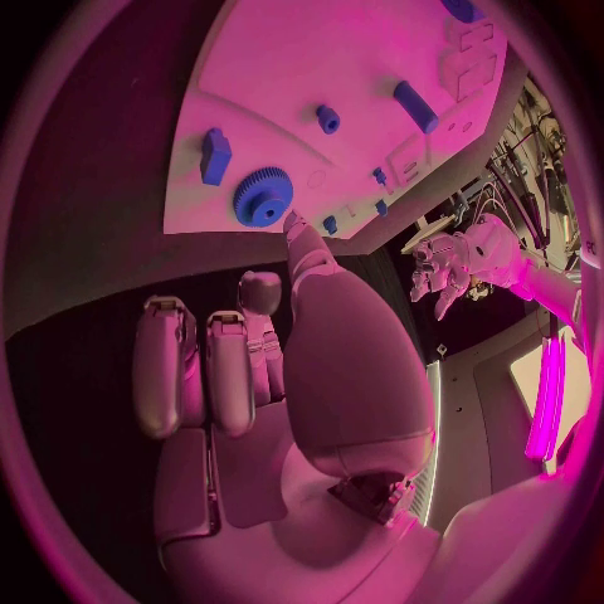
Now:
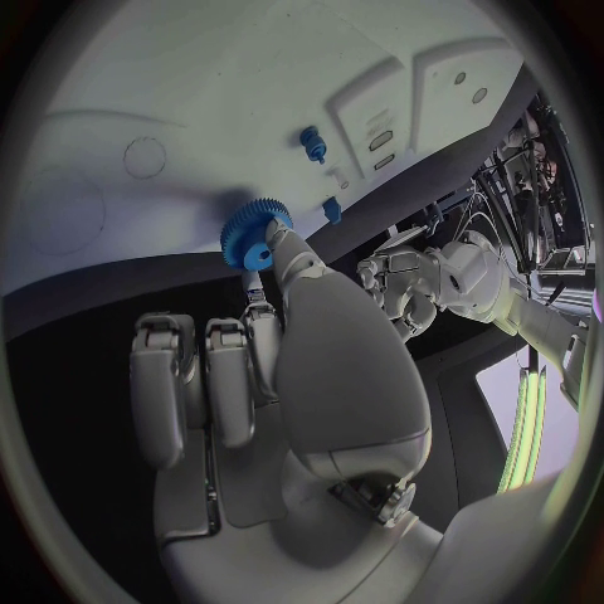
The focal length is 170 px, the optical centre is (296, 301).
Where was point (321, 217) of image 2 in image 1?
[373, 213]
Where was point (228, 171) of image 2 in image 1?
[341, 188]
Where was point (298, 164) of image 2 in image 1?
[369, 184]
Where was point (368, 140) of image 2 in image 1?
[403, 169]
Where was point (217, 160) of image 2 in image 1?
[339, 183]
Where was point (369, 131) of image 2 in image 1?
[404, 165]
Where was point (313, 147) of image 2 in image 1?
[381, 178]
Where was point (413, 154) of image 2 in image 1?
[429, 167]
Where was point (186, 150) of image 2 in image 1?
[332, 177]
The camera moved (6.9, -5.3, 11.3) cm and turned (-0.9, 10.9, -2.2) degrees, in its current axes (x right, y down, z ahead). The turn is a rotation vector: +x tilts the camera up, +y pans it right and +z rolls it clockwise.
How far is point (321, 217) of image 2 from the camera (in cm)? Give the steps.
Same point in image 1: (373, 213)
Lens distortion: too large to triangulate
Depth by eye ≈ 22.9 cm
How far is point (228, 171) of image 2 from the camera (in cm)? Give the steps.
Same point in image 1: (341, 188)
Lens distortion: too large to triangulate
Depth by eye ≈ 9.3 cm
